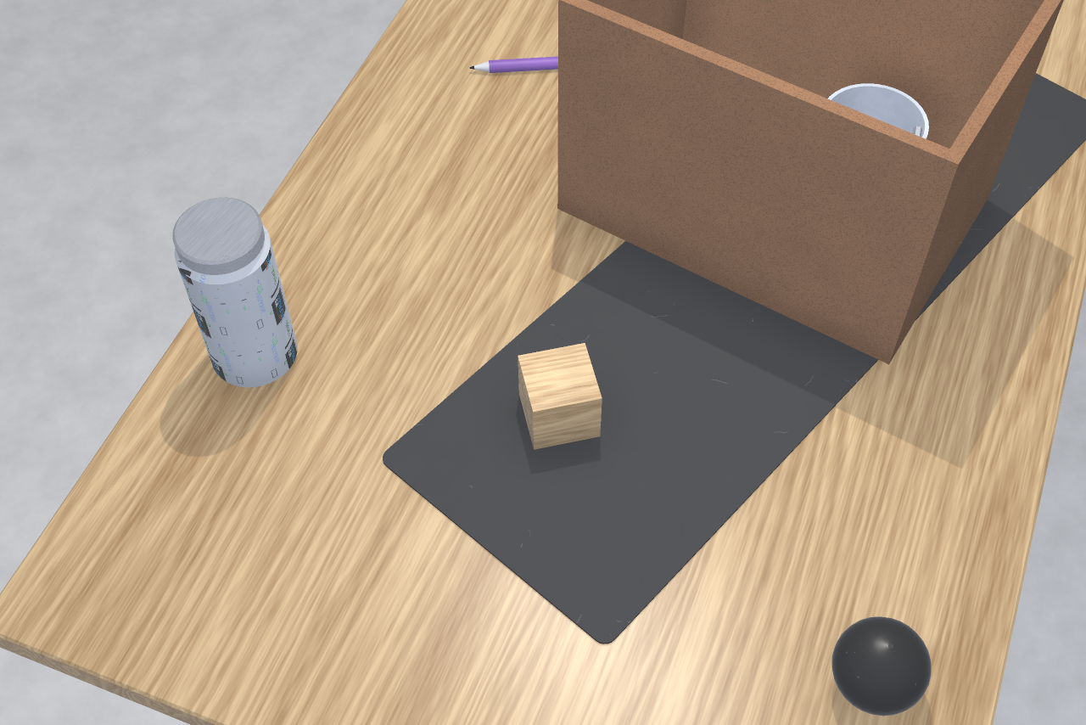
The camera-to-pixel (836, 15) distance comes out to 108 centimeters.
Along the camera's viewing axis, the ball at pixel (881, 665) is 85 centimeters out.
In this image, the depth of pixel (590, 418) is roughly 99 centimeters.
